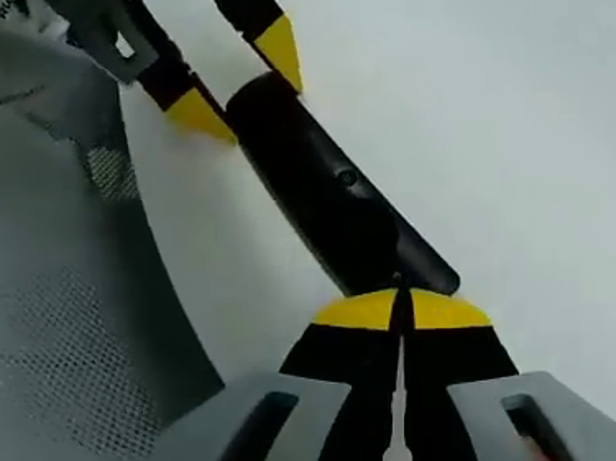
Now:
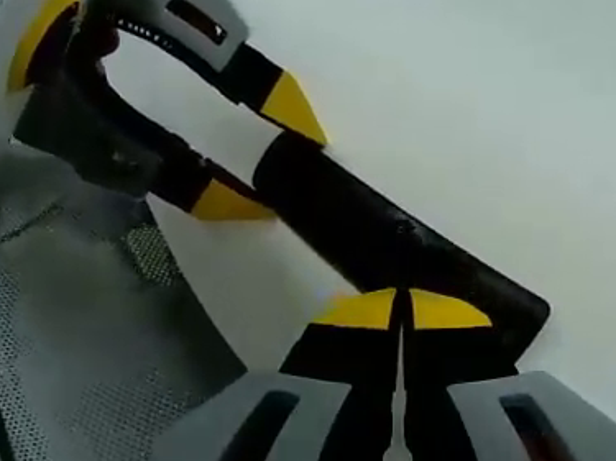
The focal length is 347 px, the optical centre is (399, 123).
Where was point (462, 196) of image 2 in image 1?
[413, 161]
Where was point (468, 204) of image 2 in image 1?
[417, 170]
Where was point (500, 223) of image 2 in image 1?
[441, 194]
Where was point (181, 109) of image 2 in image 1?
[179, 28]
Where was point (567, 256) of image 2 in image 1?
[496, 241]
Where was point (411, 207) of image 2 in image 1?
[365, 160]
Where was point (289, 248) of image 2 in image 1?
[243, 171]
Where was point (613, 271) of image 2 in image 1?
[537, 267]
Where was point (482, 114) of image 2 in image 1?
[451, 96]
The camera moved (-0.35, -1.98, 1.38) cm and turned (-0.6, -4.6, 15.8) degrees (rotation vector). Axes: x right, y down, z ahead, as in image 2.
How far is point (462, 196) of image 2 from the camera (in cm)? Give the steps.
Match in image 1: (413, 161)
Lens distortion: small
Without the rotation = (413, 161) rotated by (0.6, 4.6, -15.8) degrees = (450, 149)
Disparity in y = 149 - 196 = -47 px
Pixels from centre = 149 - 123 = 26 px
Depth = (focal length × move down - pixels from centre × move ahead) / disparity = (347 × (-1.98) - 26 × 1.38) / (-47) = (-687.06 - 35.88) / (-47) = -722.94 / (-47) = 15.4 cm
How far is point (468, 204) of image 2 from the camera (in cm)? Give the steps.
Match in image 1: (417, 170)
Lens distortion: small
Without the rotation = (417, 170) rotated by (0.6, 4.6, -15.8) degrees = (456, 156)
Disparity in y = 156 - 204 = -48 px
Pixels from centre = 156 - 123 = 33 px
Depth = (focal length × move down - pixels from centre × move ahead) / disparity = (347 × (-1.98) - 33 × 1.38) / (-48) = (-687.06 - 45.54) / (-48) = -732.6 / (-48) = 15.3 cm
